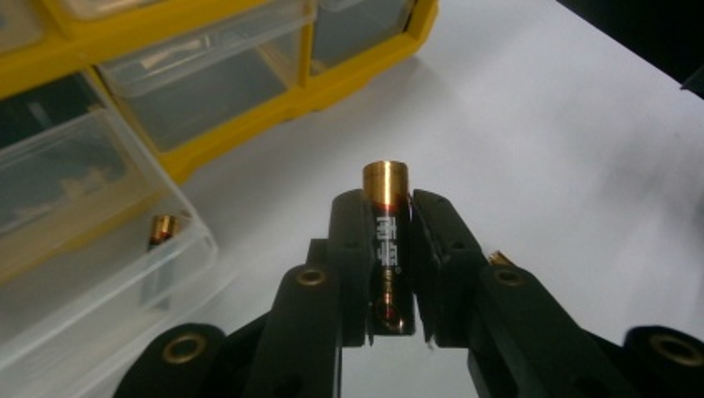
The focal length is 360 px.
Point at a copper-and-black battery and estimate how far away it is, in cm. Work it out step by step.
Pixel: (384, 173)
Endpoints: (385, 161), (393, 333)
Apparent size = √((393 − 385)² + (333 − 161)²) = 172 px
Real size ≈ 4.2 cm
Distance from the camera = focal length × real size ÷ apparent size = 360 × 4.2 ÷ 172 = 8.8 cm
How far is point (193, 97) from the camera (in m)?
0.20
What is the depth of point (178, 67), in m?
0.17
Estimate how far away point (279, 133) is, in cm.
27.6
